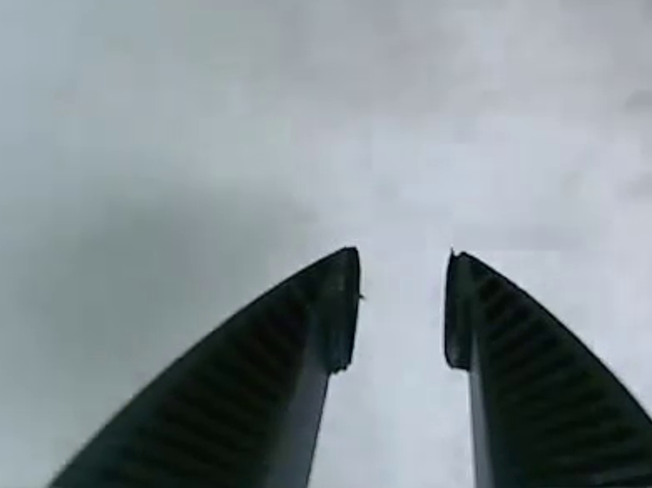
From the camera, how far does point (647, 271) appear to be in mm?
156

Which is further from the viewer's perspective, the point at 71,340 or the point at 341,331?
the point at 71,340

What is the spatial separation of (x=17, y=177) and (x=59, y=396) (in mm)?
52

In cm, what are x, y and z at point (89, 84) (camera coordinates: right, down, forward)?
(-4.9, -3.4, 16.5)

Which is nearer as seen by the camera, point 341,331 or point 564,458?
point 564,458

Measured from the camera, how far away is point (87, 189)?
0.562 feet

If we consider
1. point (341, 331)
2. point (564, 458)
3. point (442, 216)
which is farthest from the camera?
point (442, 216)

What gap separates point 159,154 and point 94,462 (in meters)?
0.088

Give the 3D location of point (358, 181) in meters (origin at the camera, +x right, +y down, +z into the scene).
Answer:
(0.007, -0.013, 0.161)

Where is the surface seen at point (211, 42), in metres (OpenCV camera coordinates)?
(-0.024, -0.042, 0.157)

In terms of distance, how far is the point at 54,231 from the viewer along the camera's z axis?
176 millimetres

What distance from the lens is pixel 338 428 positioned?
0.179 m

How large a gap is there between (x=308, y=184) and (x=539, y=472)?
0.091 m

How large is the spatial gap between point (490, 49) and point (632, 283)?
59 mm

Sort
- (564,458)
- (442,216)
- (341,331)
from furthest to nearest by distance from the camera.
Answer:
(442,216), (341,331), (564,458)

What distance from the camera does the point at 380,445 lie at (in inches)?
7.03

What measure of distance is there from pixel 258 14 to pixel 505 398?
95 mm

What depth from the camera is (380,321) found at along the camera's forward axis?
0.556 ft

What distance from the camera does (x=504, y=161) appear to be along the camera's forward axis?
0.507 ft

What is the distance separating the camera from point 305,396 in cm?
11.0

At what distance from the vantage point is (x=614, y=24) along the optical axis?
143 millimetres

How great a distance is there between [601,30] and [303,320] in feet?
0.274

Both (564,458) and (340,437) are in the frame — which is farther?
(340,437)
